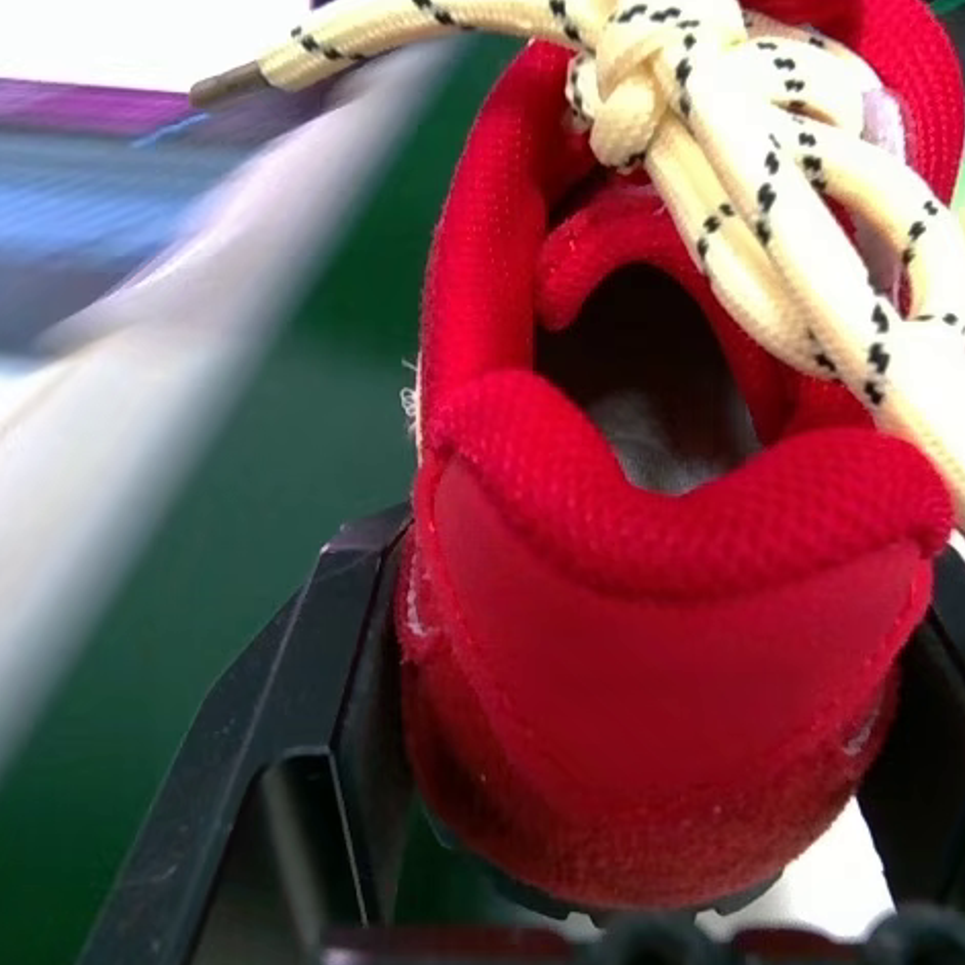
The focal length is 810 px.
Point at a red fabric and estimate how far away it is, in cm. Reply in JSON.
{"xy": [642, 670], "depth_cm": 5.8}
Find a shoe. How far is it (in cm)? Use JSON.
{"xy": [675, 541], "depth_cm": 5.5}
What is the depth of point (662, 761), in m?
0.063
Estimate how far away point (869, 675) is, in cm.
6.3
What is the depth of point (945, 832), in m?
0.068
